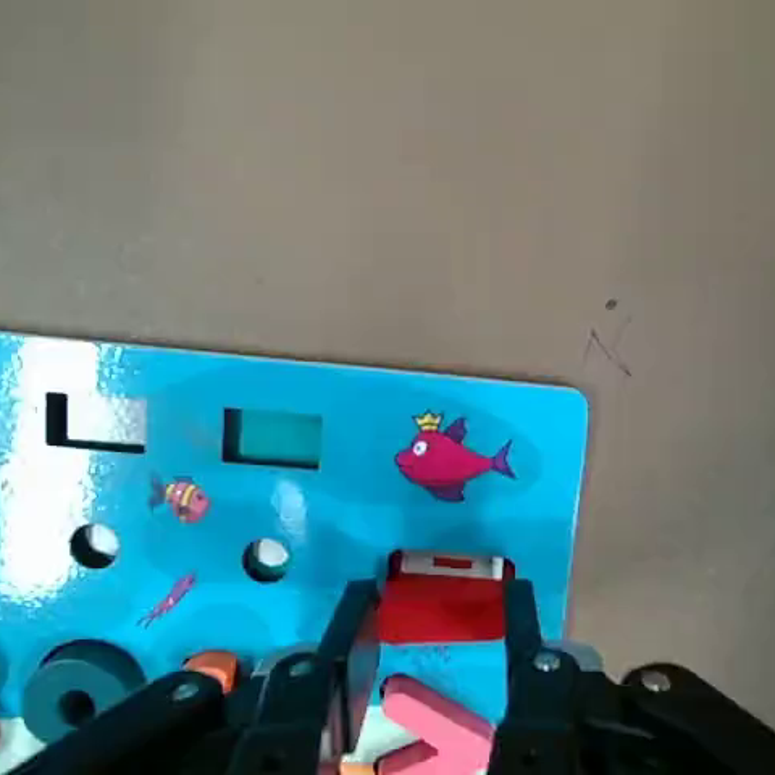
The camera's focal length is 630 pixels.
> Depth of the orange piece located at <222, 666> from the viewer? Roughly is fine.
18 cm
